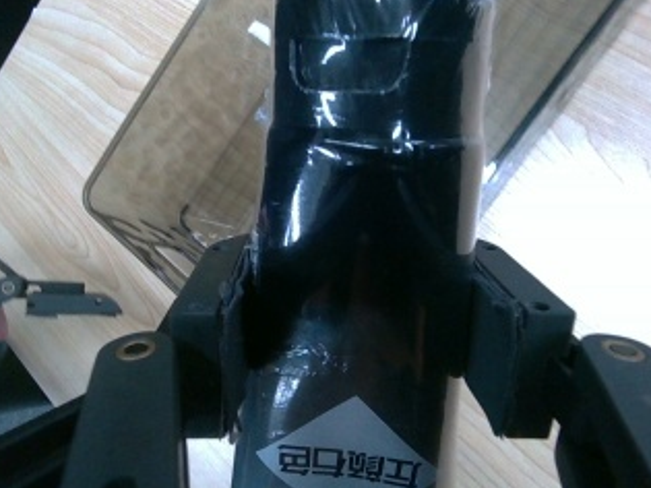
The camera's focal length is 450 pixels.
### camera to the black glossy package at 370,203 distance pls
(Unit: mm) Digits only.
73

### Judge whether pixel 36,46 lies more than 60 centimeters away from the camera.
No.

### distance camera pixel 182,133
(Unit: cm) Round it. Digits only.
25

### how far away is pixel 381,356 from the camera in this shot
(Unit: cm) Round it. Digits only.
8

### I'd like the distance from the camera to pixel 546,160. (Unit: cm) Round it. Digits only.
22

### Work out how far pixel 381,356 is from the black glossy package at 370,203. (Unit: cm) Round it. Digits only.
3

